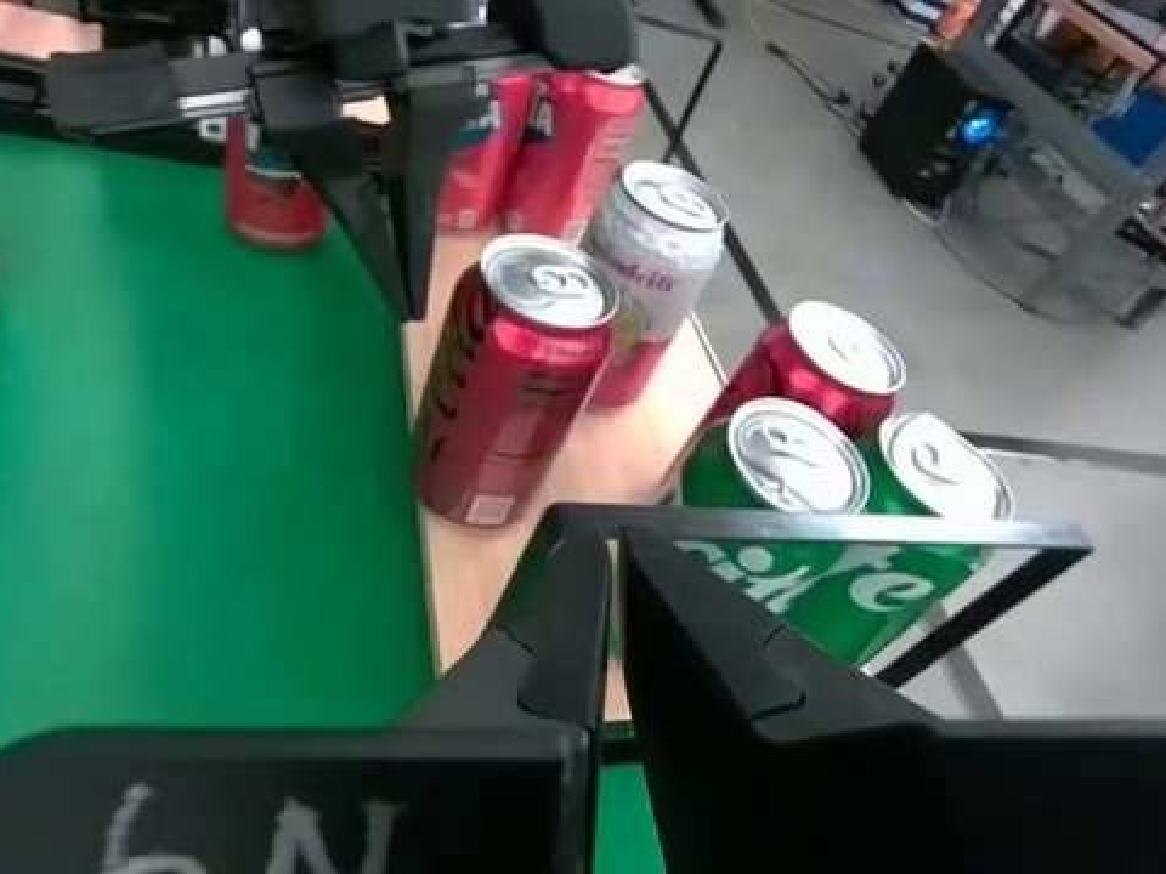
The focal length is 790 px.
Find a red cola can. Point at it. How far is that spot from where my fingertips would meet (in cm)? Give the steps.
Where the fingertips would meet: pixel (626, 563), depth: about 10.9 cm
Red cola can: pixel (824, 362), depth: about 31.5 cm
Ahead = object depth - fingertip depth = 31.5 - 10.9 = 20.6 cm
Right of the fingertips: about 10.0 cm
Down from the fingertips: about -4.5 cm
Total distance = sqrt(ahead^2 + right^2 + down^2) = sqrt(20.6^2 + 10.0^2 + (-4.5)^2) = 23.3 cm
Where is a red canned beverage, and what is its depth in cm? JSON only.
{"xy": [521, 355], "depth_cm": 28.2}
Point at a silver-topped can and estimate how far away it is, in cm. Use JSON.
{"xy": [657, 229], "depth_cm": 35.9}
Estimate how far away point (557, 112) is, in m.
0.458
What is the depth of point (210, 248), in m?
0.491
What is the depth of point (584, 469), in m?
0.403
